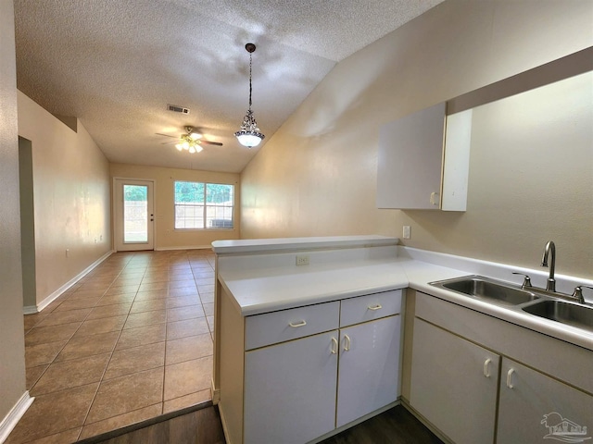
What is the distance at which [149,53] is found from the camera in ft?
9.74

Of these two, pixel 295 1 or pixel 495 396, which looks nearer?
pixel 495 396

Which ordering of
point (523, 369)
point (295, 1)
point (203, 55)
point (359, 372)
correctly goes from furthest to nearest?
1. point (203, 55)
2. point (295, 1)
3. point (359, 372)
4. point (523, 369)

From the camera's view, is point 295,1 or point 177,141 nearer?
point 295,1

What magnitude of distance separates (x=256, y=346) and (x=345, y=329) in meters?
0.50

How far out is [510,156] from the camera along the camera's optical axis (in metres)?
1.60

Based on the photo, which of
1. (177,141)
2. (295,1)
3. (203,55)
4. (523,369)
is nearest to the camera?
(523,369)

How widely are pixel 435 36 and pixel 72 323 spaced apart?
4403 mm

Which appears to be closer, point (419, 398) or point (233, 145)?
point (419, 398)

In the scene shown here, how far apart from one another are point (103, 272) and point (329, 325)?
5070 millimetres

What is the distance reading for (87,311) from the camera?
291 cm

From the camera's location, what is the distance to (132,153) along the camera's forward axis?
20.0 ft

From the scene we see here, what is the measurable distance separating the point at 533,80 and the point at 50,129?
489cm

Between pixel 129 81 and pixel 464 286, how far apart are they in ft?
15.0

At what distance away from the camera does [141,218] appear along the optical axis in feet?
23.0

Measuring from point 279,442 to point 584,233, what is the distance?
75.2 inches

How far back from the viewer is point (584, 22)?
4.27ft

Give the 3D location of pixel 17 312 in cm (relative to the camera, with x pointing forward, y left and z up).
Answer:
(152, 172, -56)

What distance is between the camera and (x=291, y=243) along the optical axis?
1796mm

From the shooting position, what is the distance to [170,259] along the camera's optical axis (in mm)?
5945

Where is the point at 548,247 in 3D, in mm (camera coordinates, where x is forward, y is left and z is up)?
(1257, -1280, -129)

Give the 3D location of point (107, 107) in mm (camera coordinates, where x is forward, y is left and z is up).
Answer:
(4000, 3043, 1847)

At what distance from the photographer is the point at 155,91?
3650 millimetres
